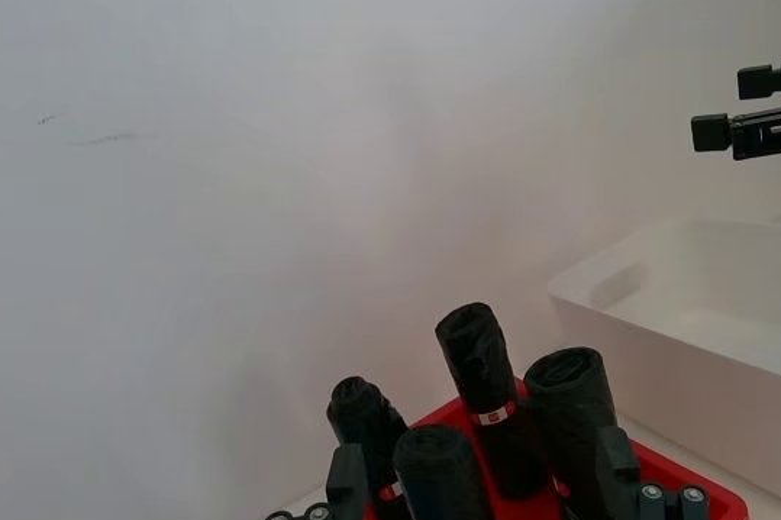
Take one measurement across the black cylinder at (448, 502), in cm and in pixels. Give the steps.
Actual size ≈ 3.9 cm
Edges: (413, 515), (486, 489)
Size in the image = √((486 − 413)² + (515 − 489)²) = 77 px
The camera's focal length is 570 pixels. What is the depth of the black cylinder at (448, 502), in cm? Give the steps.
Depth = focal length × actual size ÷ size in the image = 570 × 3.9 ÷ 77 = 28.9 cm
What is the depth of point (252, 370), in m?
0.496
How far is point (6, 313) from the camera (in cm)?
40.4
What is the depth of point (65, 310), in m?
0.421
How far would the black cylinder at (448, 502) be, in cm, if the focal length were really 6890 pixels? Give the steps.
Depth = focal length × actual size ÷ size in the image = 6890 × 3.9 ÷ 77 = 349.0 cm
